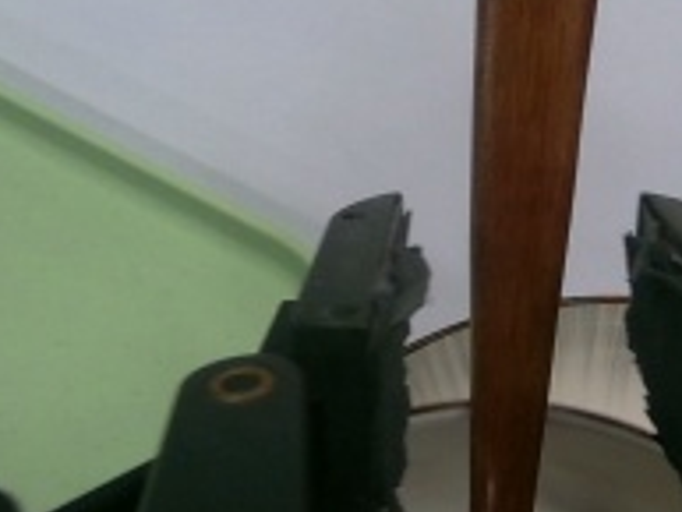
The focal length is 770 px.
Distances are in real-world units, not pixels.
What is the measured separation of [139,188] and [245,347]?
0.167 feet

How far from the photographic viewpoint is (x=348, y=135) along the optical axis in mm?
211

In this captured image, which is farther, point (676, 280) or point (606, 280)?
point (606, 280)

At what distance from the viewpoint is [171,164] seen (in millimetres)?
209

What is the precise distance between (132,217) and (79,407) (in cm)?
4.8

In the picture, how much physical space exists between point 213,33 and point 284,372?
6.82 inches

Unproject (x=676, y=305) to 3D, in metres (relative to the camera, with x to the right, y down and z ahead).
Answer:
(0.038, 0.006, 0.082)

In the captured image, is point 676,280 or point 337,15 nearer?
point 676,280

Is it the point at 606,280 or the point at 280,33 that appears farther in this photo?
the point at 280,33

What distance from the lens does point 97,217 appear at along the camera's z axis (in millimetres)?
206

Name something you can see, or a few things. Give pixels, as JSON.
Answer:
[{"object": "wooden spoon", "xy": [528, 146]}]

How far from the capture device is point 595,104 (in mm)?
208

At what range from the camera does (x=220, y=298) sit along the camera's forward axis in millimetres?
195

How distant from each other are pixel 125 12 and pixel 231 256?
8.6cm

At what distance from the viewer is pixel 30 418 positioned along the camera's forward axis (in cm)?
19.1

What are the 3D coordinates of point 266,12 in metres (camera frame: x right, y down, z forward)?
(-0.021, -0.072, 0.227)

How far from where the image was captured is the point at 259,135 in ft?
0.701

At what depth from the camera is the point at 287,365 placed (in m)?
0.074
